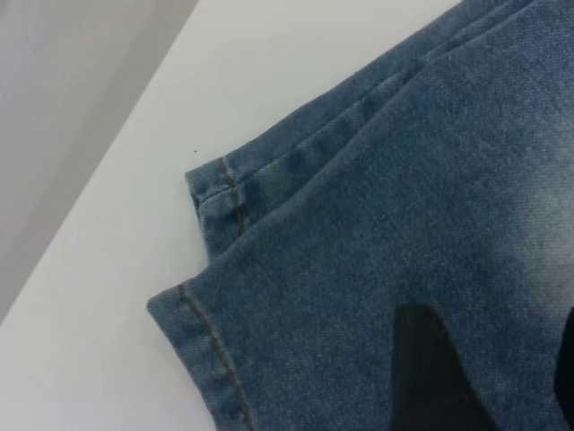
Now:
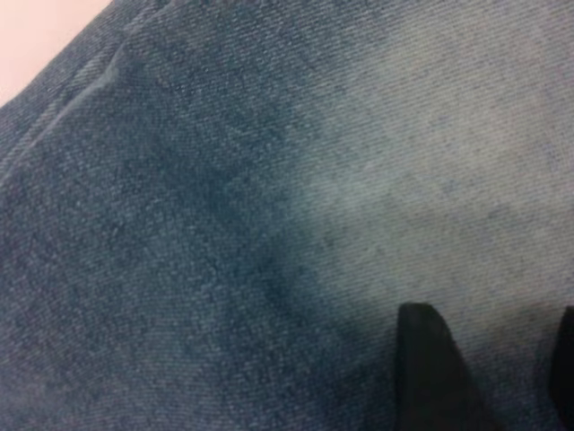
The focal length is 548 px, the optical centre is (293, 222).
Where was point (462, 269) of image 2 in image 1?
out of view
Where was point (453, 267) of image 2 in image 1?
out of view
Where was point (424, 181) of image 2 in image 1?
out of view
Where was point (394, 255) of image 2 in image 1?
out of view
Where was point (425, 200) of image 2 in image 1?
out of view
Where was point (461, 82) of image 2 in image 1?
out of view
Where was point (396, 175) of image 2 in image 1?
out of view
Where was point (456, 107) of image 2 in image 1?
out of view
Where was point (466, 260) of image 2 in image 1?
out of view
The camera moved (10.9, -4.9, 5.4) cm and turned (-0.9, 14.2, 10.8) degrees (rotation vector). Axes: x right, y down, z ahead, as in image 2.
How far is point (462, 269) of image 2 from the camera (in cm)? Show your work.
In image 1: out of view, so can't triangulate
Depth: about 12.3 cm
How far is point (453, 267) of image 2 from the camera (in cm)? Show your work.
In image 1: out of view, so can't triangulate
Depth: about 12.4 cm
